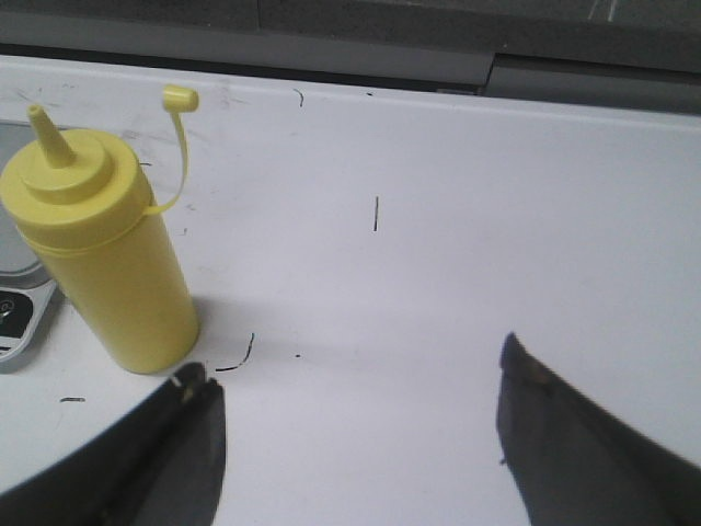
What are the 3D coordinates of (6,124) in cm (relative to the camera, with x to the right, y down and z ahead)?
(-28.0, -10.2, 43.5)

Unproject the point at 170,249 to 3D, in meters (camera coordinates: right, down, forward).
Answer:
(-0.102, -0.001, 0.297)

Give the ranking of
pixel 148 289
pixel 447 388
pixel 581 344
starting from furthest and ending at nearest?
pixel 581 344
pixel 447 388
pixel 148 289

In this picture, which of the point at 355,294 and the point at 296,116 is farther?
the point at 296,116

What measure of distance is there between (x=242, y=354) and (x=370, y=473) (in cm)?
11.5

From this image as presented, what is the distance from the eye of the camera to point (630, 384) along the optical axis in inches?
14.42

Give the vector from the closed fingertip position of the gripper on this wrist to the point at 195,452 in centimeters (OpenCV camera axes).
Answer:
(-3.0, 0.5, -1.8)

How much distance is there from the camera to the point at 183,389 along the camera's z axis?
0.10 metres

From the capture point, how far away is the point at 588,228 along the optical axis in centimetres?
44.7

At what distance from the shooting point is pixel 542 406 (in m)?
0.09

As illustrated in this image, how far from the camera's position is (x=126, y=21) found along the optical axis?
497 mm

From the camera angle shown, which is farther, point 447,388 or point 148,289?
point 447,388

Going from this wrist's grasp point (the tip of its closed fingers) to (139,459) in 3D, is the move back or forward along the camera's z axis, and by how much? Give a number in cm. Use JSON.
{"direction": "back", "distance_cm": 3.9}

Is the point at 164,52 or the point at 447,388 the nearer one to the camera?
the point at 447,388

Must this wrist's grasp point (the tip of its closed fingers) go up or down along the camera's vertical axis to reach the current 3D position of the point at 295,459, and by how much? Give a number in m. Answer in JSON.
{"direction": "down", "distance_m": 0.095}

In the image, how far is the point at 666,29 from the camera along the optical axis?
45.3 cm

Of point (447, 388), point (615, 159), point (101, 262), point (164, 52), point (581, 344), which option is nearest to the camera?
point (101, 262)

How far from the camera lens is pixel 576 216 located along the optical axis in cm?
45.4

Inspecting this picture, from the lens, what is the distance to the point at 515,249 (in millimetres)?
430

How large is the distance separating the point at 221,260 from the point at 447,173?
0.689ft

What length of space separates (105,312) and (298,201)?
0.20 metres

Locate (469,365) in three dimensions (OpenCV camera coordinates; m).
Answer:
(0.079, 0.078, 0.370)

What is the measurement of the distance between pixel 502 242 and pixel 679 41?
0.23 m

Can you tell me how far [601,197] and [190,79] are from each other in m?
0.40

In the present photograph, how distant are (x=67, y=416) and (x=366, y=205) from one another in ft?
0.86

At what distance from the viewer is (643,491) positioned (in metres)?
0.07

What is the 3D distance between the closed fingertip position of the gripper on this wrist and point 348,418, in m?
0.24
